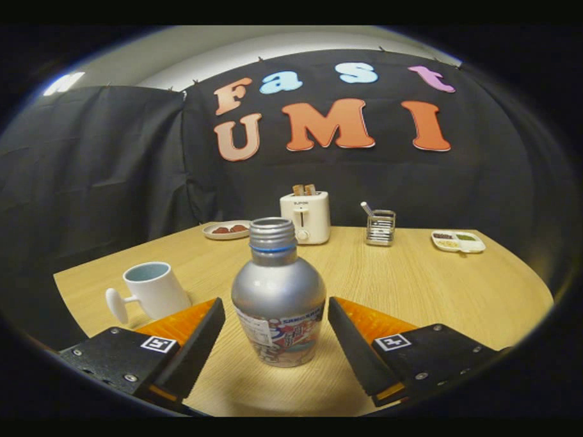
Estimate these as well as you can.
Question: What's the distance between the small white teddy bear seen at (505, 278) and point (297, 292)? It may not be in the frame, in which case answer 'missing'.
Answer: missing

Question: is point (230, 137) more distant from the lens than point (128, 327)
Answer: Yes.

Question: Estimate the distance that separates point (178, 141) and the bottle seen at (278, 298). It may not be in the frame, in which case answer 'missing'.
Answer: Around 115.6 cm.

